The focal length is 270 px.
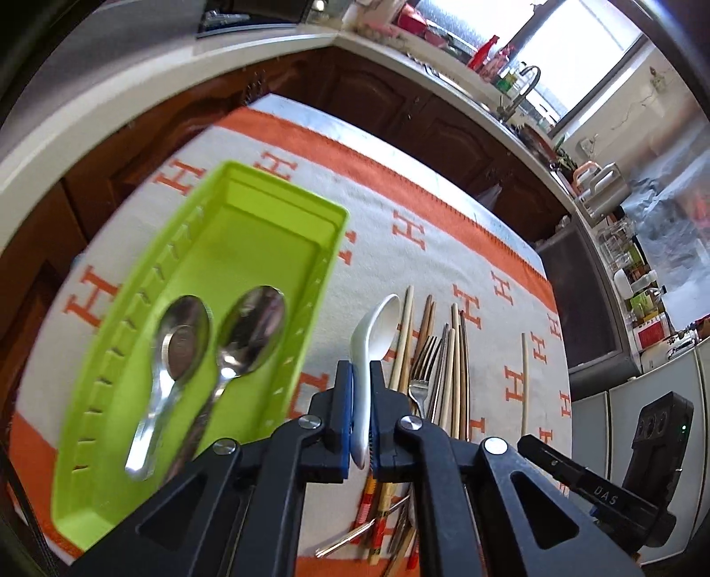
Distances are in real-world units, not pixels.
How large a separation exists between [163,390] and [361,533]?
0.169 meters

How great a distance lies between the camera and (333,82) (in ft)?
2.191

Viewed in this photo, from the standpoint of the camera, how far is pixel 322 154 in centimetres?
32.1

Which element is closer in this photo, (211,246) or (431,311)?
(211,246)

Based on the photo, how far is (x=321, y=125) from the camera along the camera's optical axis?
1.199 feet

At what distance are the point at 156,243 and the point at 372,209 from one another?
0.239m

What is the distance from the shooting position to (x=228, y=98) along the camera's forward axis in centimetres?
32.8

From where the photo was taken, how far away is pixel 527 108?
3.126 feet

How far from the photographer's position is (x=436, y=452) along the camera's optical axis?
0.208ft

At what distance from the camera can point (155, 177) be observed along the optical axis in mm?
201

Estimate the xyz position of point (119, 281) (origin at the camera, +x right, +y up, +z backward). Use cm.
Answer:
(-18.0, 1.5, -15.3)

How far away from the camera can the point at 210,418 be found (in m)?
0.147

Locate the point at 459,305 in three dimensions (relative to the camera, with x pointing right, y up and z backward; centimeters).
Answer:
(12.4, -0.5, -30.3)

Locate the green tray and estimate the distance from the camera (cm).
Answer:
(213, 249), 20.0 cm

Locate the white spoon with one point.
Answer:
(375, 329)

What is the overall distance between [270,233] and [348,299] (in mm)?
91

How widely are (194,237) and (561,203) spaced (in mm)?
1190

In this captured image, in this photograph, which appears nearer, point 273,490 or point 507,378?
point 273,490
